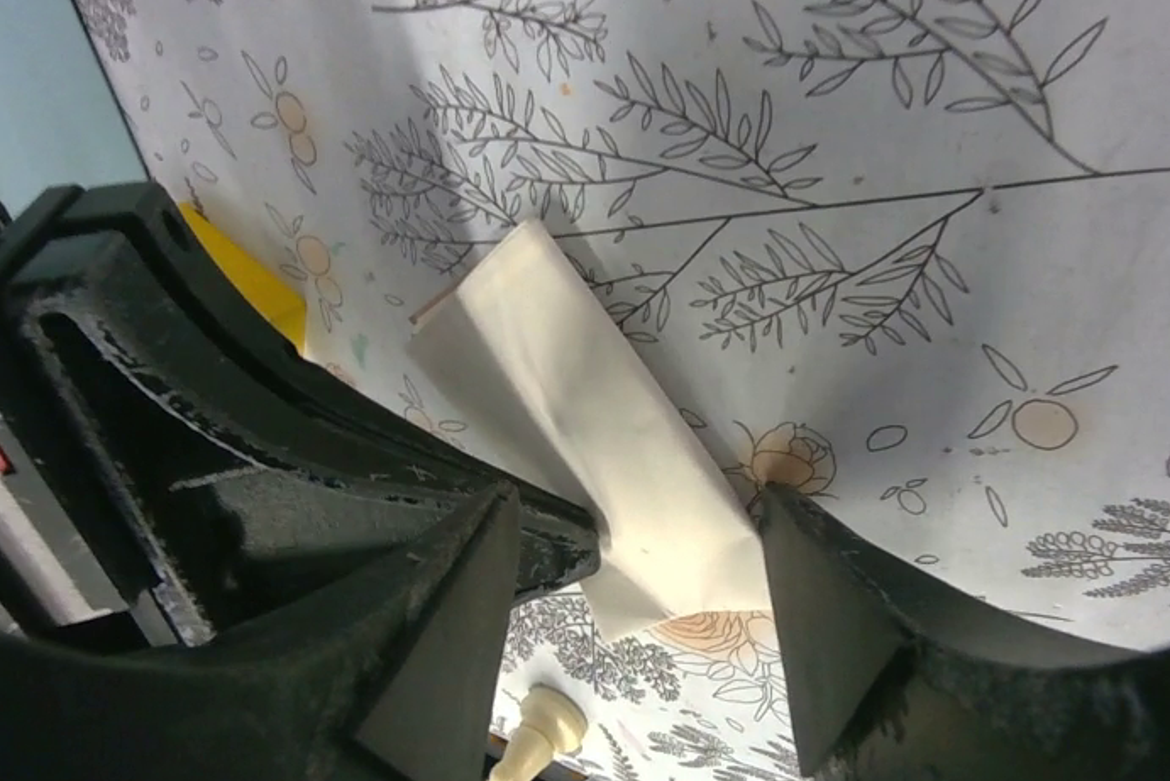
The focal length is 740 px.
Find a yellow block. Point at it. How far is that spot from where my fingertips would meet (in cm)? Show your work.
Where the fingertips would meet: pixel (639, 498), depth ≈ 14.9 cm
Yellow block: pixel (290, 307), depth ≈ 20.1 cm
Ahead = object depth - fingertip depth = 20.1 - 14.9 = 5.2 cm
Right of the fingertips ≈ -9.7 cm
Down from the fingertips ≈ -4.6 cm
Straight-line distance = sqrt(ahead^2 + right^2 + down^2) = sqrt(5.2^2 + (-9.7)^2 + (-4.6)^2) = 11.9 cm
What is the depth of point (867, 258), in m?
0.116
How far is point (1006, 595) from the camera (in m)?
0.135
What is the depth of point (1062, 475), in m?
0.118
